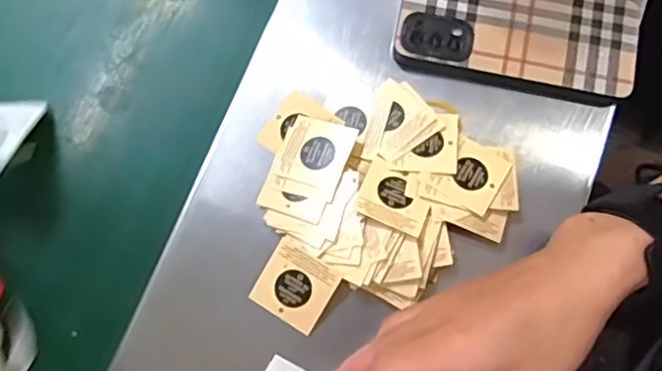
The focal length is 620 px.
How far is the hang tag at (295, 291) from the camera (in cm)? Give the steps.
Opposite edges: (303, 244), (264, 308)
Real size ≈ 4.6 cm
Size in the image = √((303 - 264)² + (308 - 244)²) = 75 px
Depth = focal length · real size / size in the image = 620 · 4.6 / 75 = 38.0 cm
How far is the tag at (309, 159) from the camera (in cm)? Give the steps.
Opposite edges: (283, 140), (347, 161)
Real size ≈ 4.3 cm
Size in the image = √((347 - 283)² + (161 - 140)²) = 67 px
Depth = focal length · real size / size in the image = 620 · 4.3 / 67 = 39.8 cm
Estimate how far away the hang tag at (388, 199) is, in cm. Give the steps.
Opposite edges: (361, 183), (427, 213)
Real size ≈ 4.5 cm
Size in the image = √((427 - 361)² + (213 - 183)²) = 72 px
Depth = focal length · real size / size in the image = 620 · 4.5 / 72 = 38.8 cm
